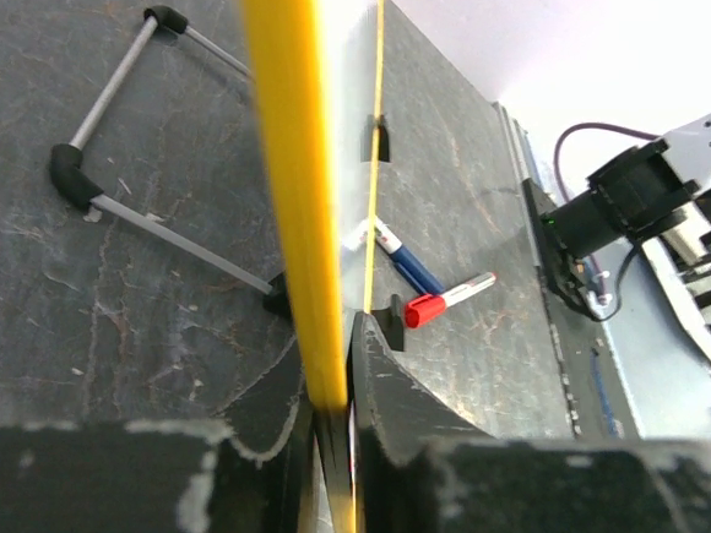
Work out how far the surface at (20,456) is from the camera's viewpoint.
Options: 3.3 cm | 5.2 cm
3.3 cm
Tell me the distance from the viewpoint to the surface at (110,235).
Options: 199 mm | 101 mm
199 mm
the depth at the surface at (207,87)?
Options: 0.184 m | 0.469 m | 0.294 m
0.294 m
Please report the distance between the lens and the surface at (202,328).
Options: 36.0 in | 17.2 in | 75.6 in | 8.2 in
8.2 in
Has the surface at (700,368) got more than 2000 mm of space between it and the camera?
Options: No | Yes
No
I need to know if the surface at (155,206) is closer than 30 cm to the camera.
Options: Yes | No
Yes
